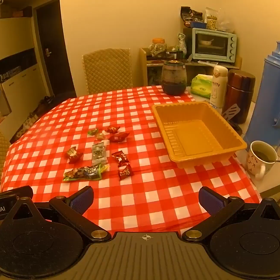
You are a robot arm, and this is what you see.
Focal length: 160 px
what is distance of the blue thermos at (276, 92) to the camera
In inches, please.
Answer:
approx. 11.1 inches
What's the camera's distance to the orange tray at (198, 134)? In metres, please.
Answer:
approx. 0.512 metres
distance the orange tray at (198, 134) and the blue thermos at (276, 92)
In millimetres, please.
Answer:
approx. 290 millimetres
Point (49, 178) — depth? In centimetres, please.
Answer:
approx. 40.6 centimetres
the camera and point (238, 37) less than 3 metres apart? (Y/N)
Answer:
Y
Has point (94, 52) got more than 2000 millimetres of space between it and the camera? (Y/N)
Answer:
N
